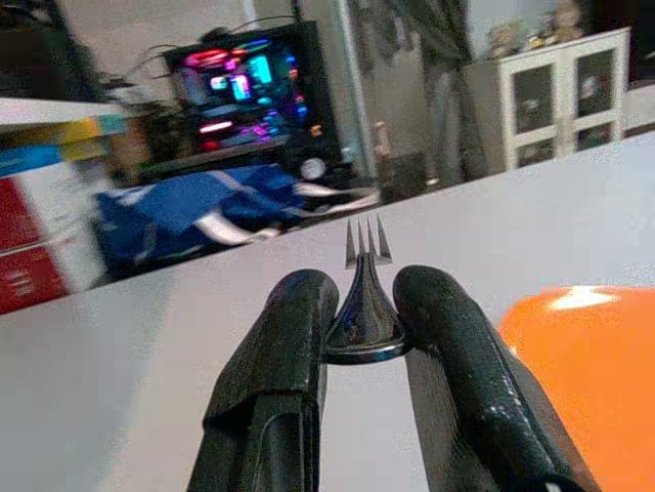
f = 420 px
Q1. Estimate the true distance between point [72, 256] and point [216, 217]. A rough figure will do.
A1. It comes to 0.24 m.

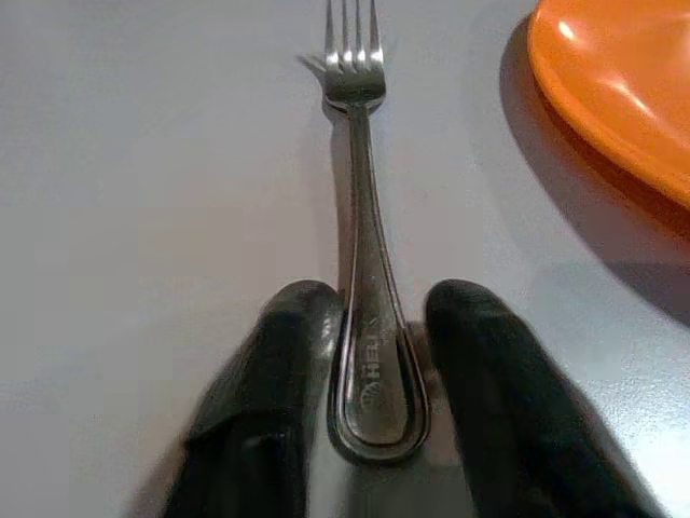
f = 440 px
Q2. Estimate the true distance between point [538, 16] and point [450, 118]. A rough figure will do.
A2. It comes to 0.06 m.

